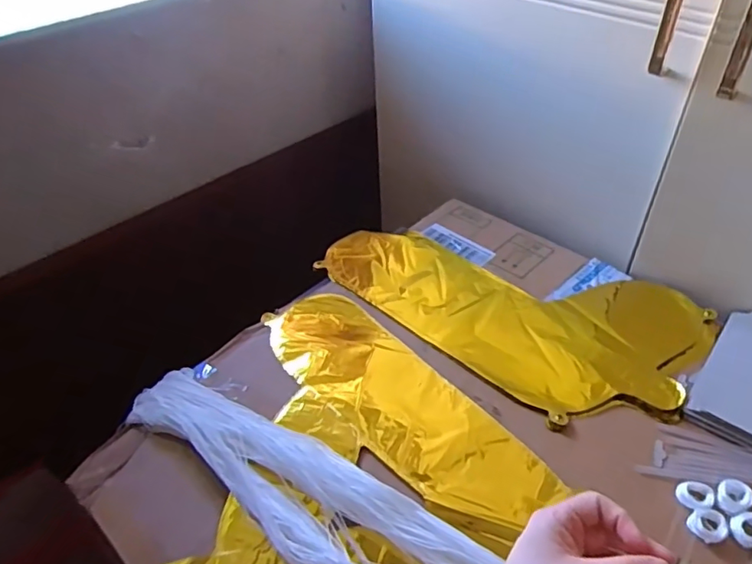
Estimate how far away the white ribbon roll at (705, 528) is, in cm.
42.0
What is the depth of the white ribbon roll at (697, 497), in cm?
43.6
